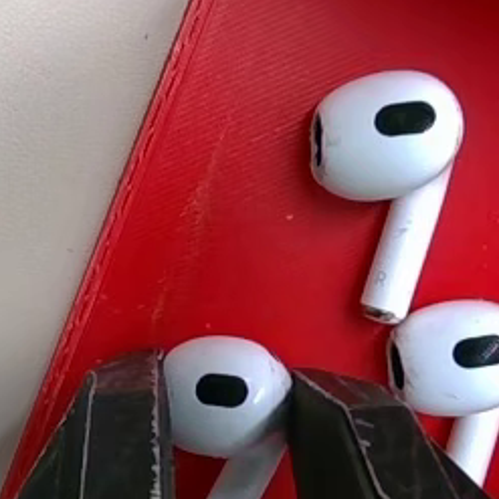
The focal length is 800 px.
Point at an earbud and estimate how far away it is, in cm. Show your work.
Position in the image: (388, 128)
Edge pixels: (314, 170), (438, 207)
Apparent size = sqrt((438 - 314)^2 + (207 - 170)^2) = 129 px
Physical size ≈ 1.6 cm
Depth = focal length * physical size / apparent size = 800 * 1.6 / 129 = 9.9 cm
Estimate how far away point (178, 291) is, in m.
0.105
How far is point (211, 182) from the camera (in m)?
0.102
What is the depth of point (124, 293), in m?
0.104
